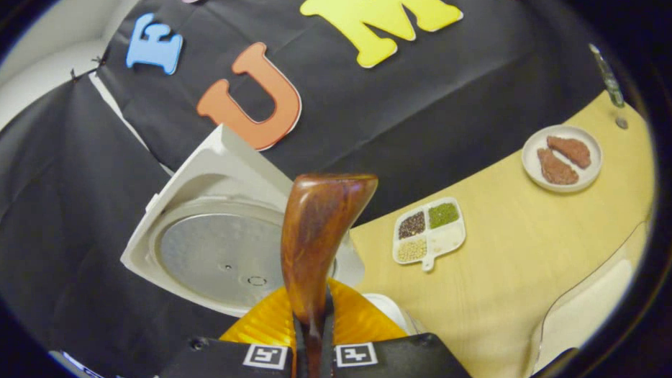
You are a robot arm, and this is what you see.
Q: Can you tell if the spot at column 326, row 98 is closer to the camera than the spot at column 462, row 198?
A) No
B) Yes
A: A
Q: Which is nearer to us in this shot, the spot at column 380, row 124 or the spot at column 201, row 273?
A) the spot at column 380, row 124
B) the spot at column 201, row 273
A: B
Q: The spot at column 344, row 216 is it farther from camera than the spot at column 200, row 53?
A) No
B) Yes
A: A
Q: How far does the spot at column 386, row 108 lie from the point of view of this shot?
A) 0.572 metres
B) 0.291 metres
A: A
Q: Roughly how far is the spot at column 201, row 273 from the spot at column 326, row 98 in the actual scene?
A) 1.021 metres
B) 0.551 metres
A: B
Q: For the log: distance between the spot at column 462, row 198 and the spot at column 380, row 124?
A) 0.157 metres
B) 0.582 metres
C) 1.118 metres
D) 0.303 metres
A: D
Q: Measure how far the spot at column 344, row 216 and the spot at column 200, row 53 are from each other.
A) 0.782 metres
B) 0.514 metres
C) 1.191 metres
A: A
